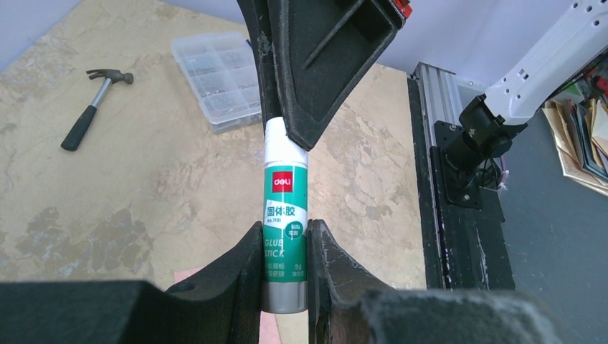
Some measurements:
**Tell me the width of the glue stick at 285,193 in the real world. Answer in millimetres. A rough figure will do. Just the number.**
18

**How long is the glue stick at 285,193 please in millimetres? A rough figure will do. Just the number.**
74

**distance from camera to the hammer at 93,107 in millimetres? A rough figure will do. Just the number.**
469

